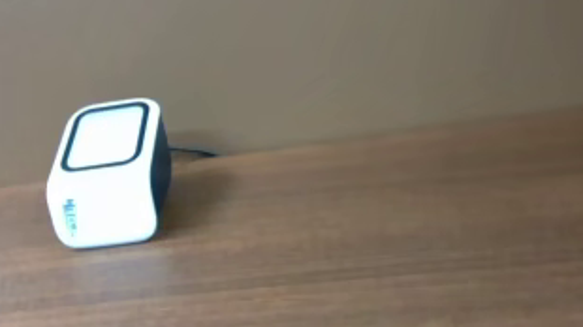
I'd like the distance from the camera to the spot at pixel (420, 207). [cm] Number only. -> 49.3
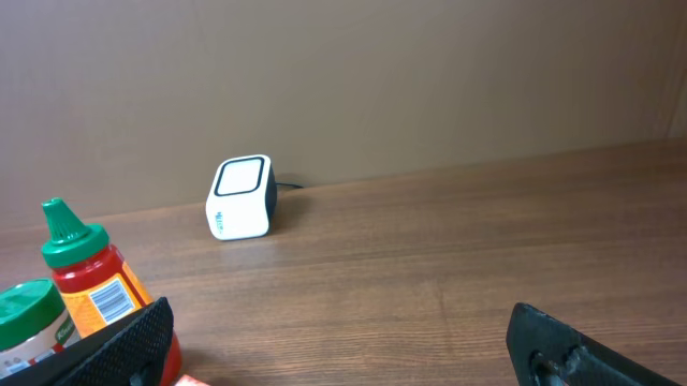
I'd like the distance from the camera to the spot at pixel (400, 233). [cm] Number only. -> 46.2
